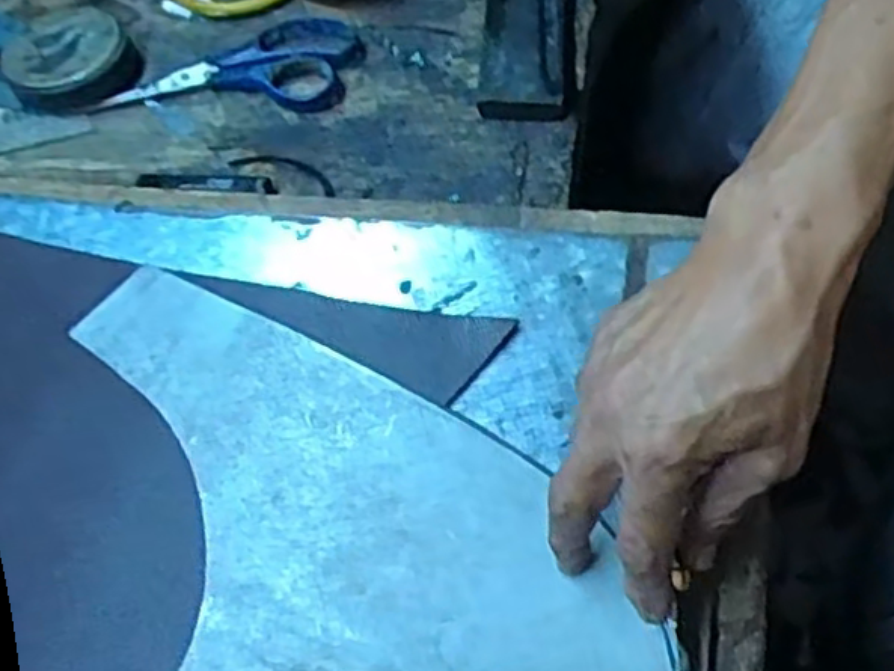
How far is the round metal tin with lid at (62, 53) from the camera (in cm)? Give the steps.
Edges: (0, 59), (143, 59)
Real span ≈ 9.3 cm
Span in the image = 143 − 0 = 143 px
Focal length ≈ 950 px
Distance from the camera = focal length × real span / span in the image = 950 × 9.3 / 143 = 61.8 cm
